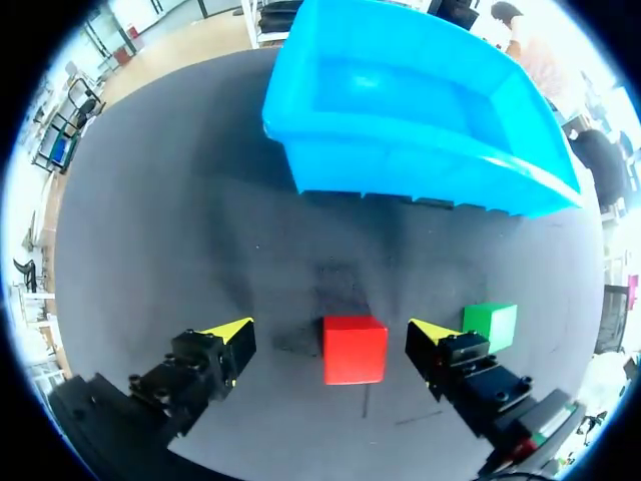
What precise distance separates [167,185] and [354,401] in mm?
205

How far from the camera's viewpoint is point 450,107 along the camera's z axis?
0.138m

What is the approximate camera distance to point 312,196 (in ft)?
0.414

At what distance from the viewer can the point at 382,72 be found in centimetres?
13.5

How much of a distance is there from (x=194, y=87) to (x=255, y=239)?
0.186m

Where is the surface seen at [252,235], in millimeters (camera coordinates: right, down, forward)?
(-47, -6, 121)

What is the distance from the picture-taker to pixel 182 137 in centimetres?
12.8

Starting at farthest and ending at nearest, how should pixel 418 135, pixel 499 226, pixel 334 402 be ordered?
pixel 499 226, pixel 334 402, pixel 418 135

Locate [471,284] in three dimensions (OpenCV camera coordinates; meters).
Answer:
(0.100, 0.028, 0.124)

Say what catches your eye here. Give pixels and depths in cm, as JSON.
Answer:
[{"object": "green cube", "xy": [489, 323], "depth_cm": 9.5}, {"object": "red cube", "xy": [356, 350], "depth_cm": 8.8}, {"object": "blue plastic box", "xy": [411, 111], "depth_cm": 13.3}]

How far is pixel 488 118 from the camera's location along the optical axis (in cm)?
14.3

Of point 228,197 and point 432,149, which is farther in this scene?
point 228,197

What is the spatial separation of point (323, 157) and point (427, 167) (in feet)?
0.148

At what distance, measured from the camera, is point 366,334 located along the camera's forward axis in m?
0.090

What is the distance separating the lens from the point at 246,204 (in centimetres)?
12.4

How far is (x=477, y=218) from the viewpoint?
130 millimetres

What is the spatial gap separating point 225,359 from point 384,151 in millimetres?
103

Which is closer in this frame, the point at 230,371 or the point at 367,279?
the point at 230,371
